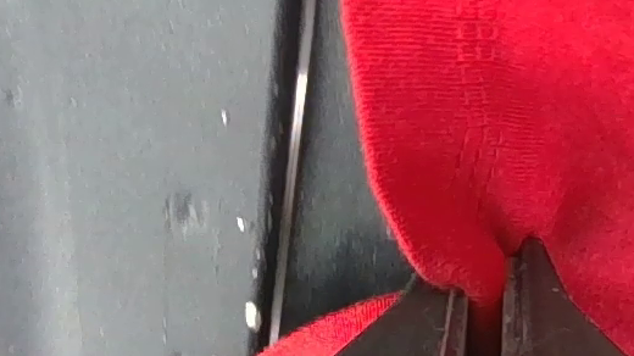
How far is pixel column 589, row 233 away from pixel column 107, row 187?
[a] 92 millimeters
[b] 163 millimeters
=> a
Determine the distance from pixel column 65, row 100 to pixel column 483, row 334.
[a] 87 millimeters
[b] 147 millimeters
=> a
Would pixel column 483, row 334 be more than 270 millimeters from the camera in this shot?
[a] No
[b] Yes
=> a
For this image, determine the depth of pixel column 65, row 100.
[a] 152 millimeters
[b] 106 millimeters
[c] 74 millimeters
[d] 52 millimeters
=> a
Pixel column 589, row 233 — depth?
[a] 133 millimeters
[b] 577 millimeters
[c] 64 millimeters
[d] 277 millimeters
=> a
How do pixel column 107, row 187 and pixel column 467, row 133 compare, which is closer to the camera?
[a] pixel column 467, row 133
[b] pixel column 107, row 187
=> a
What depth would a depth sensor at the camera report for pixel column 594, row 331?
[a] 162 millimeters
[b] 93 millimeters
=> b
